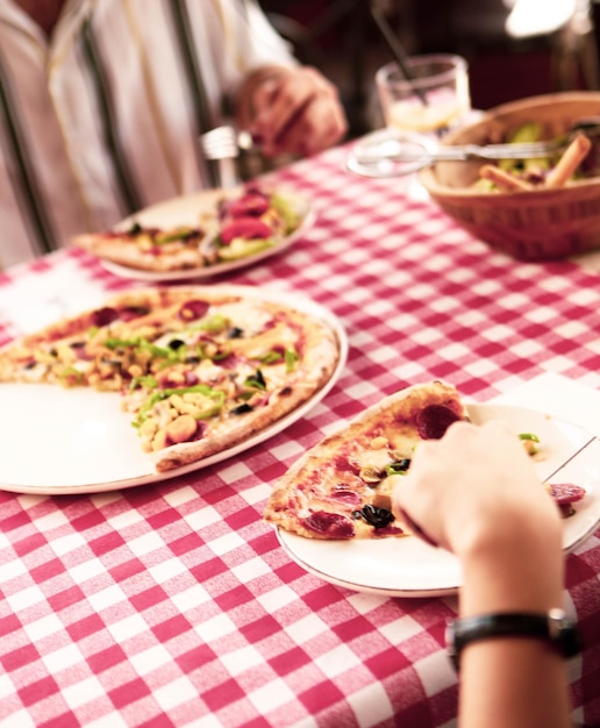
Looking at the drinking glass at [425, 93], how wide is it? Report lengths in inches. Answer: 3.2 in
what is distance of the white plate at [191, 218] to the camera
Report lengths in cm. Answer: 136.4 cm
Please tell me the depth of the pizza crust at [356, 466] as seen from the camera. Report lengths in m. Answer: 0.974 m
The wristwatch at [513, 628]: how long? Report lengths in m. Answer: 0.069 m
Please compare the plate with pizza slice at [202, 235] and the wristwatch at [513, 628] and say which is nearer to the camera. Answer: the wristwatch
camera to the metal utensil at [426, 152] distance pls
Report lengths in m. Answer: 1.230 m
